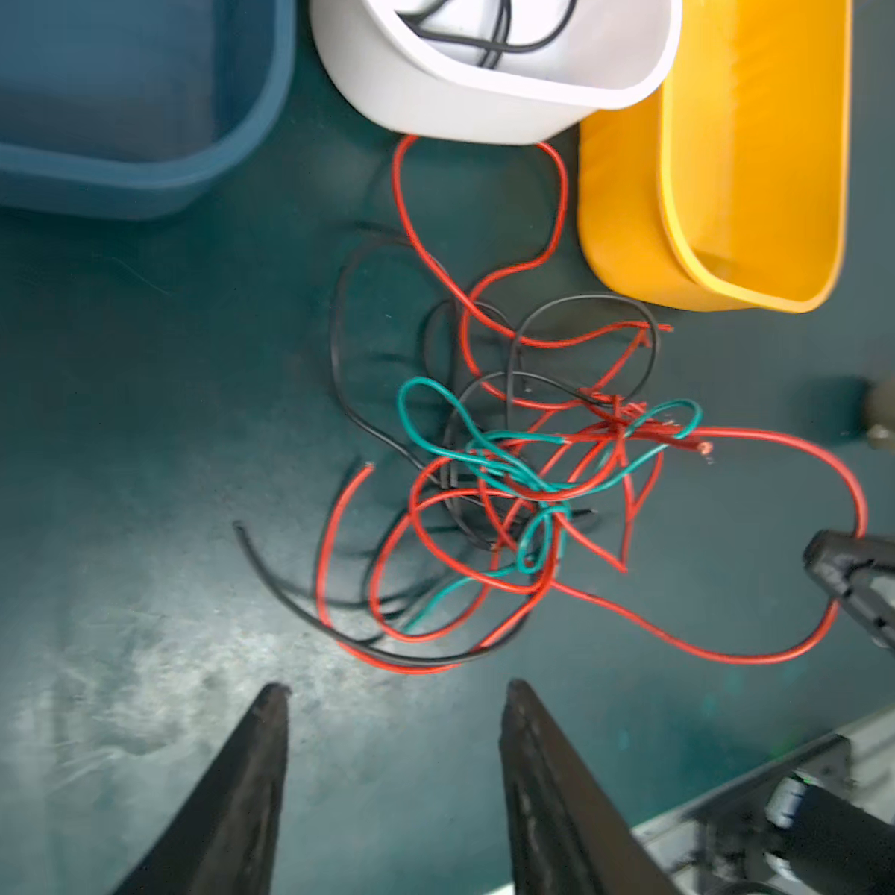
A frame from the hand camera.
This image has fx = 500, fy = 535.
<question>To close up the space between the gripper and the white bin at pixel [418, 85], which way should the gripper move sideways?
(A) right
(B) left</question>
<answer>A</answer>
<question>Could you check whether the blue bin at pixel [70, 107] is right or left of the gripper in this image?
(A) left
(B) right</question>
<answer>A</answer>
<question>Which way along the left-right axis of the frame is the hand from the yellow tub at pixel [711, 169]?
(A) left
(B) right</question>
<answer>A</answer>
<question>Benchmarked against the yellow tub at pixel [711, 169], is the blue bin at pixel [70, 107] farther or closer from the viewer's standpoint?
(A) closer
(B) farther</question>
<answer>A</answer>
